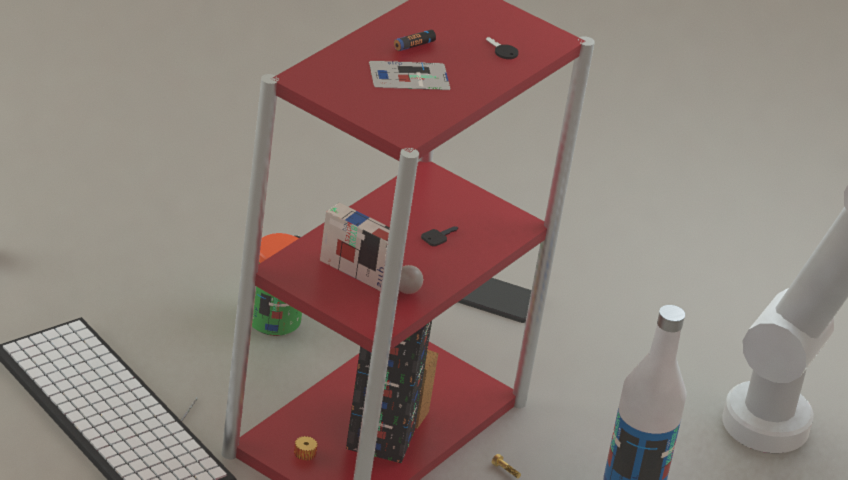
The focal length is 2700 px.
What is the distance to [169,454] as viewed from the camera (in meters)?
3.25

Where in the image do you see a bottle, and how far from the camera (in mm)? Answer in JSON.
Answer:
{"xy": [650, 408], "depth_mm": 3165}

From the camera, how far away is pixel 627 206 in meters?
3.83

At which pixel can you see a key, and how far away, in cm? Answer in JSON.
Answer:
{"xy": [503, 50], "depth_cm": 307.9}

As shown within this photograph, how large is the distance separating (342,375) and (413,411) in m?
0.17

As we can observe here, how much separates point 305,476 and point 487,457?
243 millimetres

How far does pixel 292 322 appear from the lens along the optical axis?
3482 millimetres

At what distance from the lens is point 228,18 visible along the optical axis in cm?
411.1

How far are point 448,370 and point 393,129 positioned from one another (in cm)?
60.3

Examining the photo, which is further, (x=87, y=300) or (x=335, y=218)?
(x=87, y=300)

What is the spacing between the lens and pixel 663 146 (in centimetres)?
397.2

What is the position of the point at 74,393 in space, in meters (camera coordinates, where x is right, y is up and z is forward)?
(-0.430, -0.189, 3.320)

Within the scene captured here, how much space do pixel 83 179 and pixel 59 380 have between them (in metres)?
0.46

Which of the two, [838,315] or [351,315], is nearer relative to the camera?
[351,315]

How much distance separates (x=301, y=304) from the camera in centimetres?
309.7

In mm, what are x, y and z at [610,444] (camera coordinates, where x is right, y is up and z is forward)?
(225, -247, 3251)

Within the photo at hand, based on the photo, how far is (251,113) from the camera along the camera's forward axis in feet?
12.82

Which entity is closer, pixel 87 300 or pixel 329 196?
pixel 87 300

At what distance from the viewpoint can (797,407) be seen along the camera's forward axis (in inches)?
135.77
